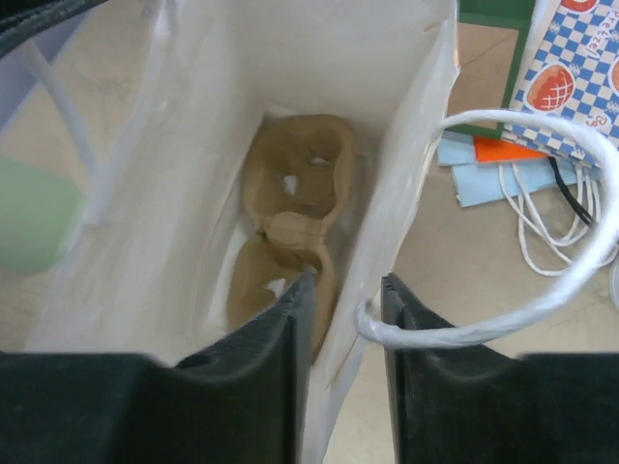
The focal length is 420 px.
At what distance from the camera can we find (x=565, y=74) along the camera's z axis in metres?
0.385

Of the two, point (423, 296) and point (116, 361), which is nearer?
point (116, 361)

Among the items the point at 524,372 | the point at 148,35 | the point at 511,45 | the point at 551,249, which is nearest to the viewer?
the point at 524,372

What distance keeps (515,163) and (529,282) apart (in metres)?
0.119

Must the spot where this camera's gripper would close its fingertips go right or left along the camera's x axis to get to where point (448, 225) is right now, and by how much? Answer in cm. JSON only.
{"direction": "right", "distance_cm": 12.7}

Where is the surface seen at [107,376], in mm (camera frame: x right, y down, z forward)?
(-16, 12, 35)

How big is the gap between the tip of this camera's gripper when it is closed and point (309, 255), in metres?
0.215

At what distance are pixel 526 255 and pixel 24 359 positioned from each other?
42.9 centimetres

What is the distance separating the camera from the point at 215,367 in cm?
7.2

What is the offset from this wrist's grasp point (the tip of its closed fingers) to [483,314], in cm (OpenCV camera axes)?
(15.6, 6.3, 24.6)

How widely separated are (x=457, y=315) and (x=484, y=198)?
0.120 m

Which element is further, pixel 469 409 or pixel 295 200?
pixel 295 200

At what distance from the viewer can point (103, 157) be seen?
1.566 feet

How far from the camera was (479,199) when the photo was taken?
408 mm

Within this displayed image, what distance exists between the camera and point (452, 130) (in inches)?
15.61

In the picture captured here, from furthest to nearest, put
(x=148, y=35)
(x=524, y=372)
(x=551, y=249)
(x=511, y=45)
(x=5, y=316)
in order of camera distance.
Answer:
(x=148, y=35) → (x=5, y=316) → (x=551, y=249) → (x=511, y=45) → (x=524, y=372)

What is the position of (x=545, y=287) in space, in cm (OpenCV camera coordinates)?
(23.2, 5.5, 38.9)

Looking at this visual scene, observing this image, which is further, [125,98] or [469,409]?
[125,98]

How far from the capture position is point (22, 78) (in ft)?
1.663

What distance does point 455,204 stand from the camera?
1.363 feet

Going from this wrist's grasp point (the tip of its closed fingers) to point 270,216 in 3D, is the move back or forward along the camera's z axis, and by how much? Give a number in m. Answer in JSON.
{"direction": "forward", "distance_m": 0.234}

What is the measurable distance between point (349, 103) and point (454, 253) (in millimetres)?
181

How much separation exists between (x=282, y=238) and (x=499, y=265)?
21.5 cm

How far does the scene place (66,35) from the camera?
511 millimetres

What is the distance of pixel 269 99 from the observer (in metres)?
0.366

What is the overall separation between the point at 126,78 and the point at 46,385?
522 millimetres

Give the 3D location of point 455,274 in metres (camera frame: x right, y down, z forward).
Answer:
(0.145, 0.042, 0.405)
